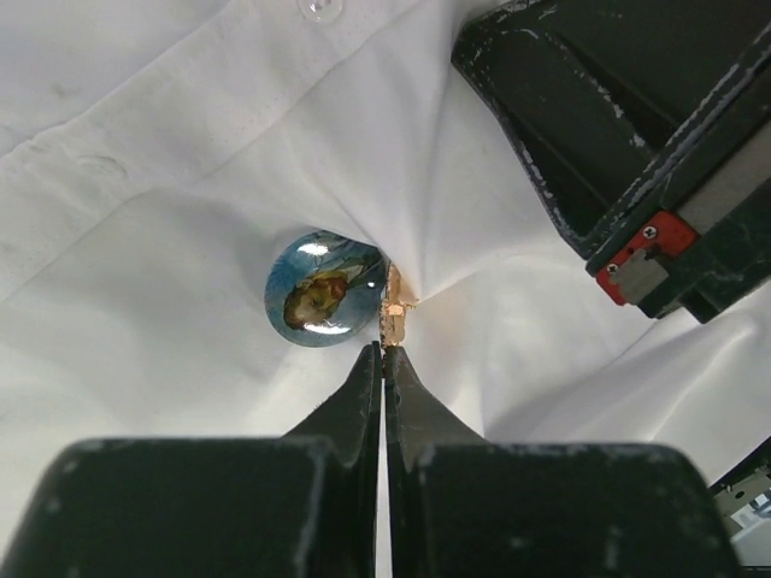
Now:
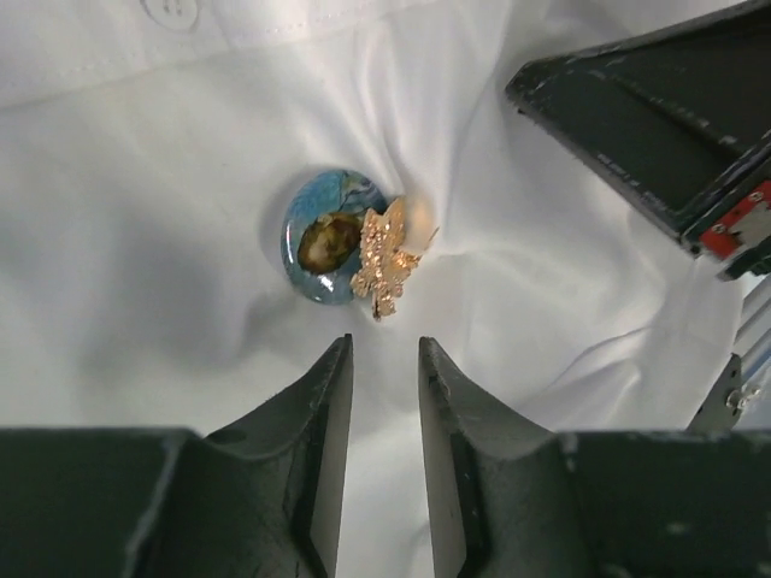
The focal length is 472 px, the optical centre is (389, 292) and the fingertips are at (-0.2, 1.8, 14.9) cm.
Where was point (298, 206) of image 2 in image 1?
[273, 282]
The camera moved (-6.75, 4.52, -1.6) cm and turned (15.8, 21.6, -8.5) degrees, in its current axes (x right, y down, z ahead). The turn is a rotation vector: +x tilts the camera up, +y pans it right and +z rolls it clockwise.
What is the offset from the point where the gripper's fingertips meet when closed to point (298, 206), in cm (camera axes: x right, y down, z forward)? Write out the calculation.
Same point in image 1: (273, 282)
Lens distortion: small
With the camera's turn undone = (273, 282) rotated by (-15.8, -21.6, 8.5) degrees = (38, 390)
Shift in x = 38 - 298 = -260 px
Pixels from centre = 38 - 389 = -351 px
Depth = (focal length * move right - pixels from centre * move ahead) / shift = (472 * (-6.75) - (-351) * (-1.6)) / (-260) = (-3186 - 561.6) / (-260) = -3747.6 / (-260) = 14.4 cm
Right of the camera = (x - centre x) * depth / focal length = (298 - 389) * 14.4 / 472 = -2.8 cm
Down from the camera = (y - centre y) * depth / focal length = (206 - 292) * 14.4 / 472 = -2.6 cm
From the fingertips = (right, down, depth) - fingertips = (-2.8, -2.6, 14.4) - (-0.2, 1.8, 14.9) = (-2.6, -4.4, -0.5) cm
Would the fingertips close on that exact spot? no
